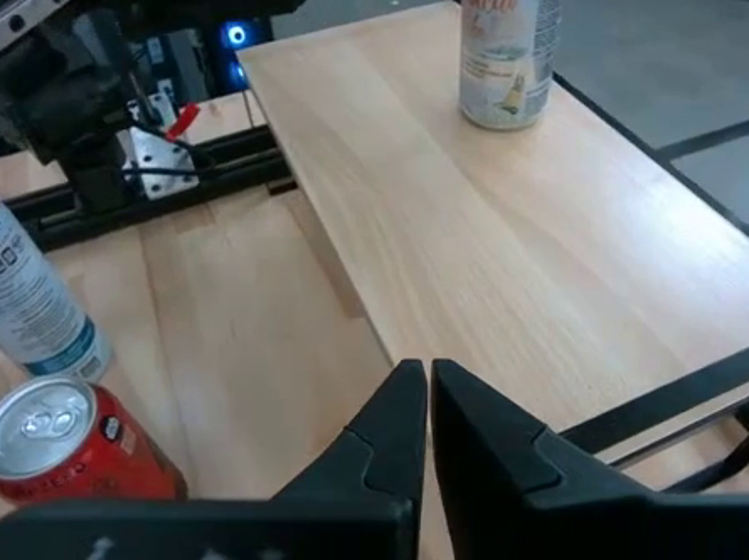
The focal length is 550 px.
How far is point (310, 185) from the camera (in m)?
0.324
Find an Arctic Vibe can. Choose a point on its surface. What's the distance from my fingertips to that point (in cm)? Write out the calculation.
Where the fingertips would meet: at (437, 387), depth: about 10.9 cm
Arctic Vibe can: at (519, 26), depth: about 28.9 cm
Ahead = object depth - fingertip depth = 28.9 - 10.9 = 18.0 cm
Right of the fingertips: about 6.1 cm
Down from the fingertips: about -16.1 cm
Straight-line distance = sqrt(ahead^2 + right^2 + down^2) = sqrt(18.0^2 + 6.1^2 + (-16.1)^2) = 24.9 cm
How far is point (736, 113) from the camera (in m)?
2.008
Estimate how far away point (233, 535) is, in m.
0.036
